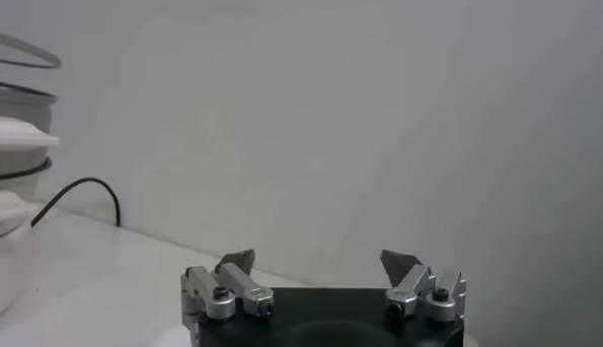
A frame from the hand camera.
1. Checking: how far is the surface at 596,254 from my camera right now (centimetres)?
48.4 cm
2. Is the surface at 171,162 less than 30 cm away from where the picture was taken?
No
3. What's the depth to the surface at 0,144 (centimetres)?
25.6 cm
4. how far between the surface at 352,81 and the surface at 237,147
Measure in centimetres.
22.0 cm
5. I need the actual distance from the surface at 329,235 to the surface at 171,162, not the on-screen one. Measure in centimetres.
31.0 cm
6. For this image, determine the depth of the surface at 352,81. Measure in centimetres.
53.1 cm
